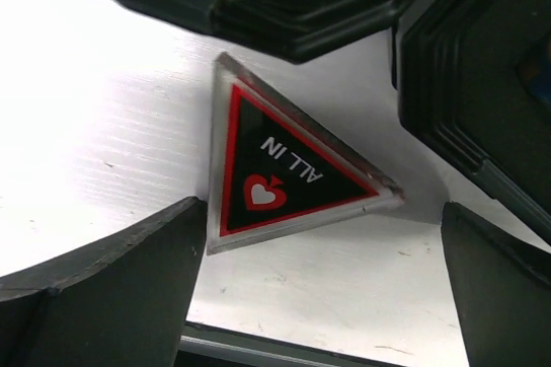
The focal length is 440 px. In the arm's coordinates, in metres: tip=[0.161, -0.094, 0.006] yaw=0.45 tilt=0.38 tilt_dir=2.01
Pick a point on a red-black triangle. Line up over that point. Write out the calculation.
Red-black triangle: at (288, 181)
Going straight down, the gripper lands at: (322, 209)
Gap right in the picture: about -0.010 m
Gap up in the picture: about 0.013 m
Picture right, in the arm's axes = (cos(yaw), sin(yaw)) = (cos(0.45), sin(0.45)) = (0.900, 0.435)
Picture up, in the arm's axes = (-sin(yaw), cos(yaw)) = (-0.435, 0.900)
Move = gap right * picture right + gap up * picture up = -0.010 * (0.900, 0.435) + 0.013 * (-0.435, 0.900) = (-0.015, 0.007) m
Target = tip + move = (0.161, -0.094) + (-0.015, 0.007) = (0.146, -0.087) m
Length of the move = sqrt((-0.015)^2 + 0.007^2) = 0.017 m
Lined up already (within 0.02 m)? 0.017 < 0.02, so yes
